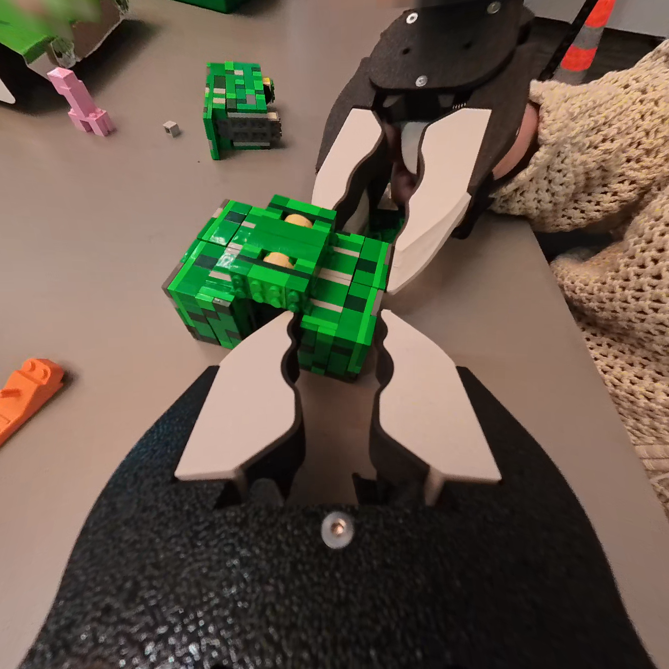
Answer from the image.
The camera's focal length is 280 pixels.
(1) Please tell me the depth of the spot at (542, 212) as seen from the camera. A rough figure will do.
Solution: Roughly 9 inches.
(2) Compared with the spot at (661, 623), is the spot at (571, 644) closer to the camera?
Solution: Yes.
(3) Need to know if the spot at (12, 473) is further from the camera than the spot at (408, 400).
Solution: Yes.
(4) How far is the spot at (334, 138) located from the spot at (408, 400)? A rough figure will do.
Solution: Roughly 6 inches.
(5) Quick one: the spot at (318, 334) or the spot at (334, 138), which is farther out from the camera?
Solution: The spot at (334, 138).
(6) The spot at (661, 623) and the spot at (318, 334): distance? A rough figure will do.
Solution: Roughly 8 inches.
